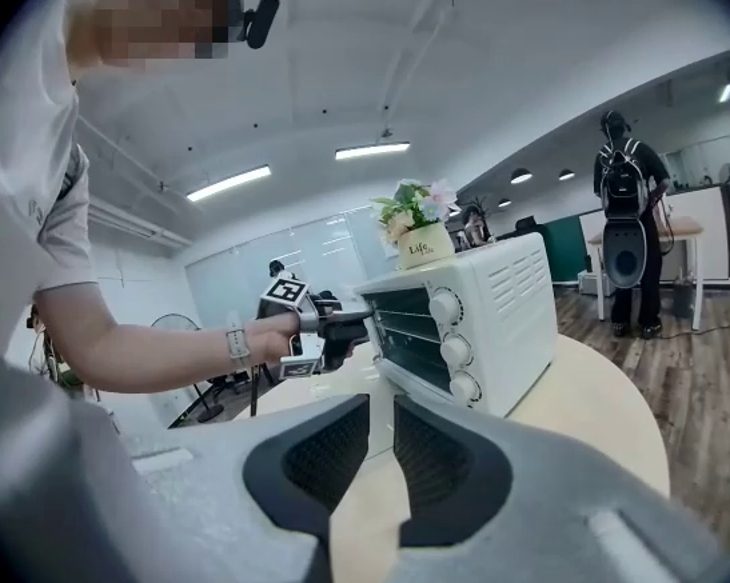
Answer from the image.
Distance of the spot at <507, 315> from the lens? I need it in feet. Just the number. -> 0.8
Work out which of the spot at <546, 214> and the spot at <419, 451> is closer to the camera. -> spot at <419, 451>
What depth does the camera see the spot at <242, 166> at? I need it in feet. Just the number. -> 9.8
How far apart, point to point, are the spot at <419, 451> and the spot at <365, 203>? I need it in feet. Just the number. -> 14.9
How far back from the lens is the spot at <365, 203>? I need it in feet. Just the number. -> 13.6
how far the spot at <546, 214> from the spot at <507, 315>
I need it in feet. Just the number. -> 14.4
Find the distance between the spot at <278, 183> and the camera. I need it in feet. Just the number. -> 12.2
